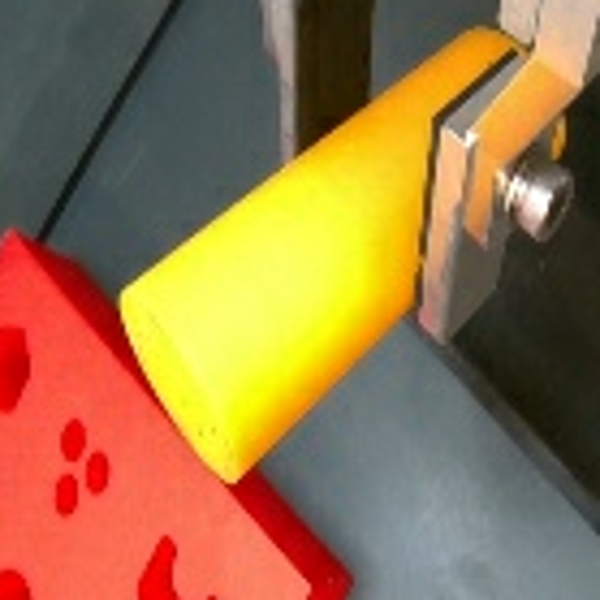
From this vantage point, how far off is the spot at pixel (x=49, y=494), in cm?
33.6 cm

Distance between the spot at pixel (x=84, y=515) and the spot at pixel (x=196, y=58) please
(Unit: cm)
20.6 cm

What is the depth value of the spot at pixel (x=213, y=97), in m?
0.398 m

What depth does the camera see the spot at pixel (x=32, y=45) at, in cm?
40.5 cm

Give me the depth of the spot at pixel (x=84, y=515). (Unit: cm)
32.5 cm

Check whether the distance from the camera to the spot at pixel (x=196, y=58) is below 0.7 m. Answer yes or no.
yes

